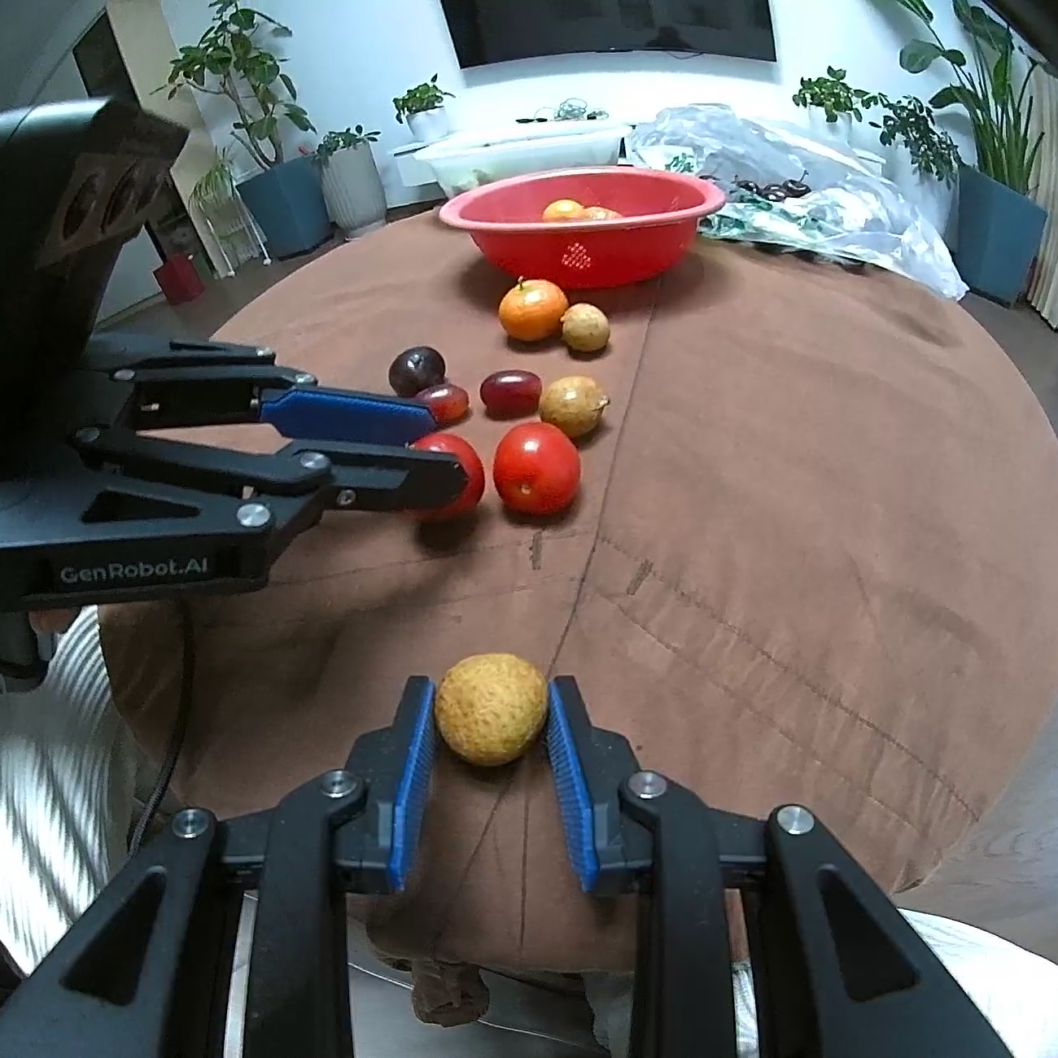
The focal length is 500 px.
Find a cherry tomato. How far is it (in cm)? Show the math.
Pixel: (535, 465)
Opposite edges: (537, 422), (537, 514)
Size in the image = 514 - 422 = 92 px
Physical size: about 3.2 cm
Distance = focal length * physical size / size in the image = 500 * 3.2 / 92 = 17.4 cm
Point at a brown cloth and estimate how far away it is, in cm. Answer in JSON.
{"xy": [810, 570], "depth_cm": 14.4}
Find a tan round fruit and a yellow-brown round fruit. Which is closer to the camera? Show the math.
Tan round fruit: pixel (575, 402), depth: about 18.7 cm
Yellow-brown round fruit: pixel (489, 706), depth: about 10.8 cm
Comparison: 10.8 < 18.7
Closer to the camera: yellow-brown round fruit
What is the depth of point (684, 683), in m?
0.134
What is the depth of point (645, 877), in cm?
6.2
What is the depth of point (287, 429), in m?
0.155
